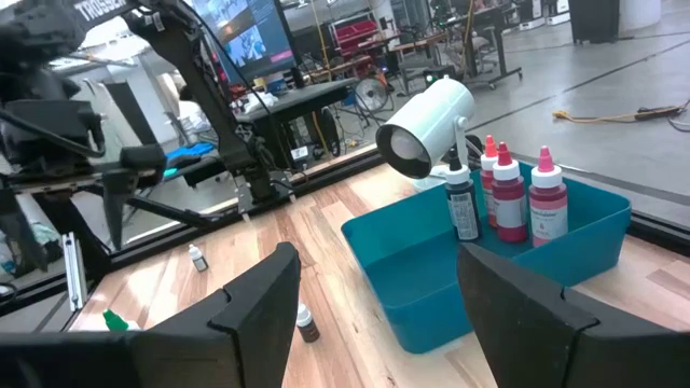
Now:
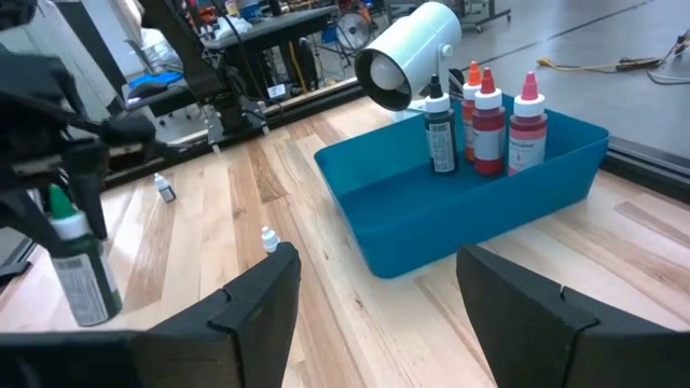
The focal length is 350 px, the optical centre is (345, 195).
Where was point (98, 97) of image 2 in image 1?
hidden
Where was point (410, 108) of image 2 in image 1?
[431, 175]
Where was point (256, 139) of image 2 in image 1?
[283, 207]
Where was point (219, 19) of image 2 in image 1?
[248, 94]
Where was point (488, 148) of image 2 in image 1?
[511, 216]
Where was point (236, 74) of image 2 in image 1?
[264, 147]
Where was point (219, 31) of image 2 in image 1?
[248, 105]
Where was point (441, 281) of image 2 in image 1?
[473, 357]
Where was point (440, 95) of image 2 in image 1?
[459, 167]
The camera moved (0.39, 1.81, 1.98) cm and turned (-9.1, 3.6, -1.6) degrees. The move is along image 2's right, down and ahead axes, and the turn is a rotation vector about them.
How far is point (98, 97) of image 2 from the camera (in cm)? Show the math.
Same point in image 1: hidden, so can't triangulate
Depth by eye ≈ 394.5 cm
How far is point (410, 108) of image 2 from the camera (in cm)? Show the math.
Same point in image 1: (431, 175)
Lens distortion: small
Without the rotation = (431, 175) rotated by (9.1, -3.6, 1.6) degrees = (411, 121)
Shift in y = 121 - 108 = 13 px
Pixels from centre = 121 - 195 = -74 px
Depth = (focal length * move down - pixels from centre * move ahead) / shift = (350 * 1.81 - (-74) * 1.98) / 13 = (633.5 - (-146.52)) / 13 = 780.02 / 13 = 60.0 cm
